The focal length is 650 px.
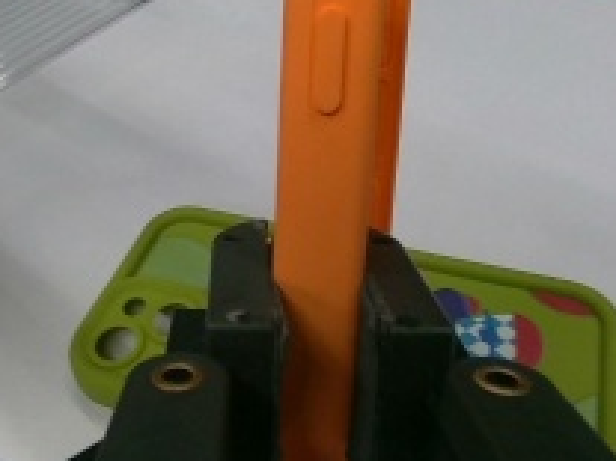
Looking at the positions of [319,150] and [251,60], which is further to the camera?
[251,60]

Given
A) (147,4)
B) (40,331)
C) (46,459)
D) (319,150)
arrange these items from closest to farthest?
1. (319,150)
2. (46,459)
3. (40,331)
4. (147,4)

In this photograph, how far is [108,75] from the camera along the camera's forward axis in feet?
1.031

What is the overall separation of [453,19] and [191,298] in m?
0.214

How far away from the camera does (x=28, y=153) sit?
27.4 cm

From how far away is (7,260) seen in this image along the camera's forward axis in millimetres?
228

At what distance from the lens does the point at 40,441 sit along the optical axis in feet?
0.587

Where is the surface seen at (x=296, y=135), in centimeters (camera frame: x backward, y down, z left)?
(-6.9, -1.0, 0.1)

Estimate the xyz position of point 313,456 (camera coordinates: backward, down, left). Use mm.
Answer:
(-85, 30, -1)

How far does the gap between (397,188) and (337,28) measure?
0.589 feet

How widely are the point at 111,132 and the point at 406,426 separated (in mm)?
238

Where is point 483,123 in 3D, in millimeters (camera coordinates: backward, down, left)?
(-272, -44, -70)

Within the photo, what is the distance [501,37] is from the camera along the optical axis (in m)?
0.317

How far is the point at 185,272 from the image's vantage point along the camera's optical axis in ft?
0.678

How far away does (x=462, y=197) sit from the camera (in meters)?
0.242

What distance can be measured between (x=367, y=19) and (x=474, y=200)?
179 millimetres

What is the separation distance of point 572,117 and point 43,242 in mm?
214

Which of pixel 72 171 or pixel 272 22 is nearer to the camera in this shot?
pixel 72 171

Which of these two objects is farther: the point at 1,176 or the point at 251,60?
the point at 251,60

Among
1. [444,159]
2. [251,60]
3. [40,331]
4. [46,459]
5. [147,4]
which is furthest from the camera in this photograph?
[147,4]

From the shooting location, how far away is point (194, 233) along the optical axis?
0.219m

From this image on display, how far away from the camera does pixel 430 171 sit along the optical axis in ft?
0.831
